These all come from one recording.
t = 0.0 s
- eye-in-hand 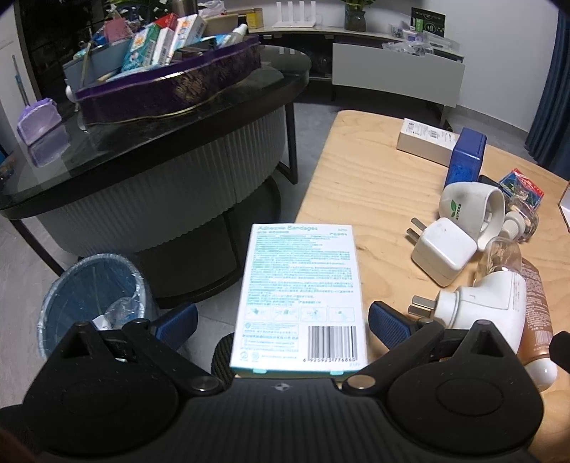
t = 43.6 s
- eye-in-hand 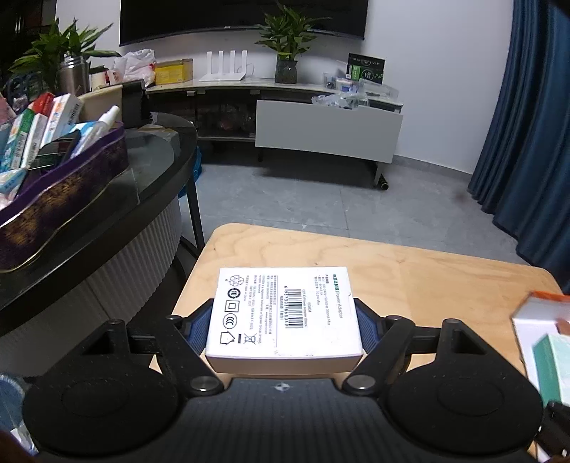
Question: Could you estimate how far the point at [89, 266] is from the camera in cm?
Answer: 19.9

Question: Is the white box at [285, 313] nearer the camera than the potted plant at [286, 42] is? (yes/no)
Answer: yes

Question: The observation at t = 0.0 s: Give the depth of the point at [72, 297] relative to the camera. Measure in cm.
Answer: 33.7

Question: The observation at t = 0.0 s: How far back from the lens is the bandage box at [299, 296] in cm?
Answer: 14.2

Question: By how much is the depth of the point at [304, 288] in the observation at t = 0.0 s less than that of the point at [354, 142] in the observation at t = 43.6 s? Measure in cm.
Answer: 86.1

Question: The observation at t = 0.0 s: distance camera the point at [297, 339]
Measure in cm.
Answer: 12.6

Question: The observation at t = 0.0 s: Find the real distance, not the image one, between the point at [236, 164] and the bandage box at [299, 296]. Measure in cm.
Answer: 30.8

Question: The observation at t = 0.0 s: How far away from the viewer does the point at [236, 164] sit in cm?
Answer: 39.6

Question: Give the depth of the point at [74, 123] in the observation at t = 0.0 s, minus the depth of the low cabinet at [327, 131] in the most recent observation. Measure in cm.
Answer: -61.4

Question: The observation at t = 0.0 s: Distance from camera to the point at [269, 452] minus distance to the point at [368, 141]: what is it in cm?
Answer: -26.8

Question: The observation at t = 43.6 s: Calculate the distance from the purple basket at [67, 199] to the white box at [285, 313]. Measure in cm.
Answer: 24.4

